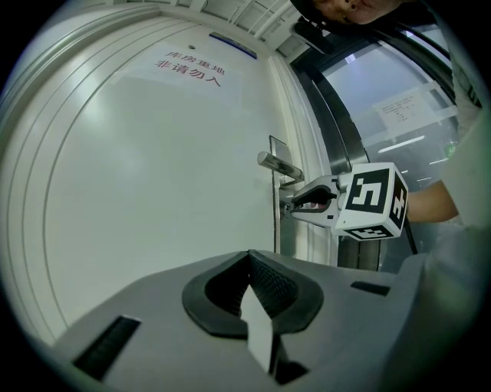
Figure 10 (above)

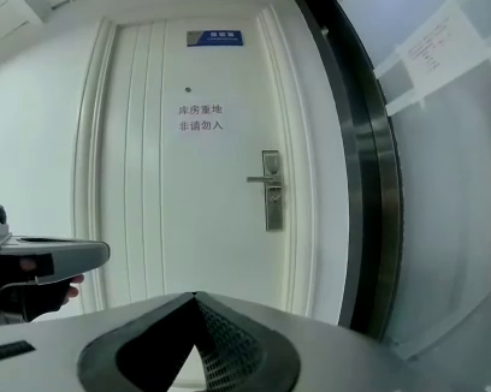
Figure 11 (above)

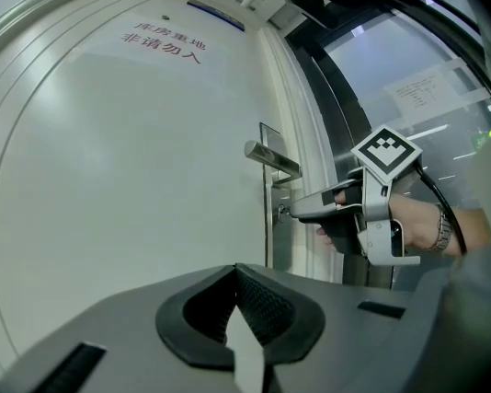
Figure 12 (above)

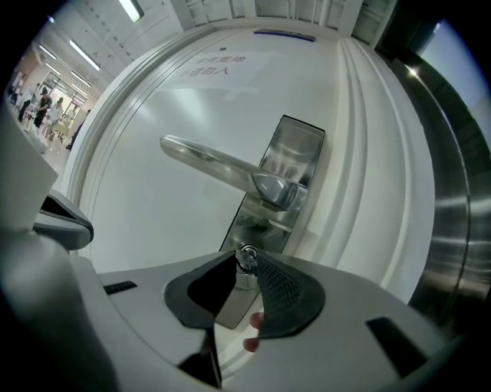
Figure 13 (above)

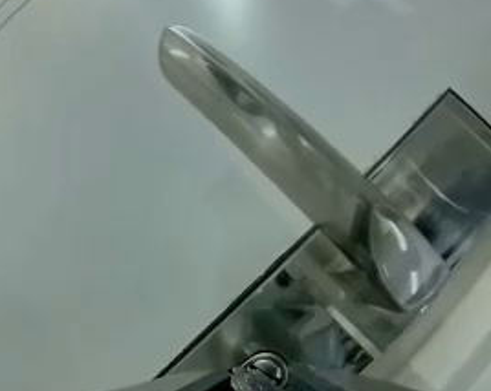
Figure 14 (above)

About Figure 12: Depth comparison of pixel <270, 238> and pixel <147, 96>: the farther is pixel <270, 238>.
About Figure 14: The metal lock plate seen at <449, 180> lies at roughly 13.0 cm from the camera.
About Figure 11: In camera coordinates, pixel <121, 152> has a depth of 65.1 cm.
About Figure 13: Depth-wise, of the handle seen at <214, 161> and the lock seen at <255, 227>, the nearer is the handle.
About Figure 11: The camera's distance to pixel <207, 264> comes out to 70.1 cm.
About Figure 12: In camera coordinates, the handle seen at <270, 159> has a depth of 18.8 cm.
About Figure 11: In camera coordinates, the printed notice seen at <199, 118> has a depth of 73.1 cm.
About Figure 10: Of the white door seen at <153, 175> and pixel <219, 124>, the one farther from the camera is pixel <219, 124>.
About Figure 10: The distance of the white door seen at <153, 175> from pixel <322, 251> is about 42.3 cm.
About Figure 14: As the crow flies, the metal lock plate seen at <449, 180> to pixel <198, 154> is 14.2 cm.
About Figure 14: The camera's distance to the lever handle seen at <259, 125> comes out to 8.4 cm.
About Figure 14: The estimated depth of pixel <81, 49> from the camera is 20.8 cm.
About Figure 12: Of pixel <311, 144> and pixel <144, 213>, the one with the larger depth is pixel <311, 144>.
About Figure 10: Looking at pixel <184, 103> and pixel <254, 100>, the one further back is pixel <254, 100>.
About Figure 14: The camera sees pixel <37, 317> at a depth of 14.5 cm.
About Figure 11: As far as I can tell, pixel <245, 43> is 80.6 cm from the camera.
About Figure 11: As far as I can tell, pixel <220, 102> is 75.4 cm from the camera.
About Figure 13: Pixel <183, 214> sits 14.8 cm from the camera.
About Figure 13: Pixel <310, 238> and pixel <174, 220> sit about 17.5 cm from each other.
